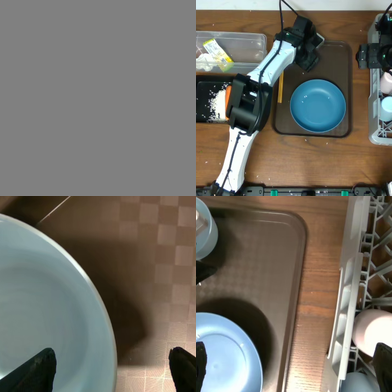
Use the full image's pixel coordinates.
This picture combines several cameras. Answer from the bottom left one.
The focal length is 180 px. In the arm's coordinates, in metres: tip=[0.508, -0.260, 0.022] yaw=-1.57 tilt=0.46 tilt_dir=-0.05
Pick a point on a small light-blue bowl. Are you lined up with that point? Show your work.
Small light-blue bowl: at (9, 305)
Where the gripper would land: (111, 356)
Gap right in the picture ≈ -0.066 m
Gap up in the picture ≈ 0.026 m
Picture right, in the arm's axes = (cos(yaw), sin(yaw)) = (cos(-1.57), sin(-1.57)) = (0.001, -1.000)
Picture up, in the arm's axes = (-sin(yaw), cos(yaw)) = (1.000, 0.001)
Move = gap right * picture right + gap up * picture up = -0.066 * (0.001, -1.000) + 0.026 * (1.000, 0.001) = (0.026, 0.066) m
Target = tip + move = (0.508, -0.260) + (0.026, 0.066) = (0.534, -0.194) m
Distance to move = sqrt(0.026^2 + 0.066^2) = 0.071 m
Lined up (within 0.02 m)? 0.071 >= 0.02, so no
